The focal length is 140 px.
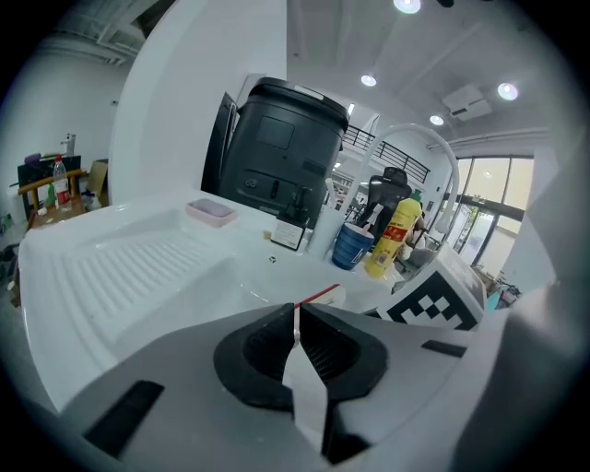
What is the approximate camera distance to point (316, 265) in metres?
0.307

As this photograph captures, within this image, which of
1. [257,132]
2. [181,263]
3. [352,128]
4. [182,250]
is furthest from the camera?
[352,128]

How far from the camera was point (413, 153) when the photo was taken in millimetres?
4362

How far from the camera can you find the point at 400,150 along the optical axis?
4.441 metres

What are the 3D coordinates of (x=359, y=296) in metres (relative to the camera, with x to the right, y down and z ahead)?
(0.158, 0.151, 0.311)

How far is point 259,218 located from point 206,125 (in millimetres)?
350

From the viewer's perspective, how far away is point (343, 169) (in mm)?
5123

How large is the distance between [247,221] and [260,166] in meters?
0.363

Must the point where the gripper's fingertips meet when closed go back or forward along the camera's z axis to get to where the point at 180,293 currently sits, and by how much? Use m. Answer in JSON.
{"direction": "forward", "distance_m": 0.051}

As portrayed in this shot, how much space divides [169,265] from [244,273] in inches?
6.55

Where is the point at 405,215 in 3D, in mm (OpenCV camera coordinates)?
(247, -46, 264)

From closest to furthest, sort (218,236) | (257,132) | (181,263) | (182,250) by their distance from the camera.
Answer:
(181,263) → (182,250) → (218,236) → (257,132)

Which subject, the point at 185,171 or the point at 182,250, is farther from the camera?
the point at 185,171

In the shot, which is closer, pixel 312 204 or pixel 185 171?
pixel 185 171

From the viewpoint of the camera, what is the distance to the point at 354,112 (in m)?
4.055

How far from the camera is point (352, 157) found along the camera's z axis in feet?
16.145

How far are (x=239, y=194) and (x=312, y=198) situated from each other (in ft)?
1.189

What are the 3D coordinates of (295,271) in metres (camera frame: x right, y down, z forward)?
(0.000, 0.082, 0.313)

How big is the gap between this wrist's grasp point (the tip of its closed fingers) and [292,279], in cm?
21.4

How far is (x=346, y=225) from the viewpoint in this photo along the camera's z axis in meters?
0.289

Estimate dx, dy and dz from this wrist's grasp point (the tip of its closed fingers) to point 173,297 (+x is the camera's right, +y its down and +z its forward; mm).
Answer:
(-177, 33, 38)

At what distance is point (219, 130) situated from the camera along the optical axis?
26.49 inches

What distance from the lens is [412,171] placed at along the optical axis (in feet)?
15.127

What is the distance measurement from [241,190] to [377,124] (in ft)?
21.297

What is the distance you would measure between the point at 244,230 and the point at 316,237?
0.169 metres

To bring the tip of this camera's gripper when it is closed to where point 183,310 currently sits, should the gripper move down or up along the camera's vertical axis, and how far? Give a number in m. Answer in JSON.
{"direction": "down", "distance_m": 0.059}

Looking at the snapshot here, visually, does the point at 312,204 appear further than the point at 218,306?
Yes
